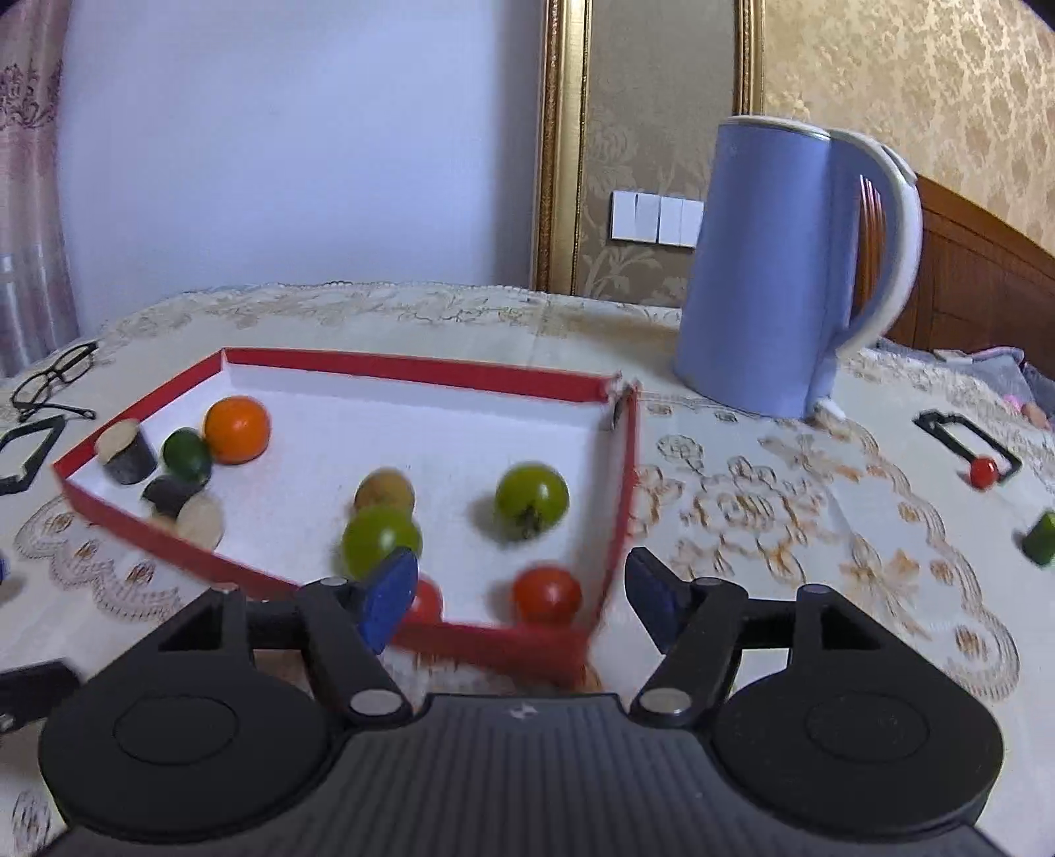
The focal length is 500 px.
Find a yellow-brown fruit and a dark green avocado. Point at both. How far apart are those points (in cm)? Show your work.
Yellow-brown fruit: pixel (384, 492), depth ≈ 21.3 cm
Dark green avocado: pixel (186, 454), depth ≈ 22.8 cm
Offset in the image plane ≈ 12.6 cm
Depth offset = 22.8 − 21.3 = 1.5 cm
Distance = √(offset in the image plane² + depth offset²) = √(12.6² + 1.5²) = 12.7 cm
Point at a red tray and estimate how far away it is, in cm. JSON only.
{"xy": [422, 370], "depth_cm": 31.5}
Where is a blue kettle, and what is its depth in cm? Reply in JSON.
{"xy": [785, 277], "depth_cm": 30.2}
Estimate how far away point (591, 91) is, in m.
0.68
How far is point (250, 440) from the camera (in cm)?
25.4
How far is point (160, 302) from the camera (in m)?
0.62
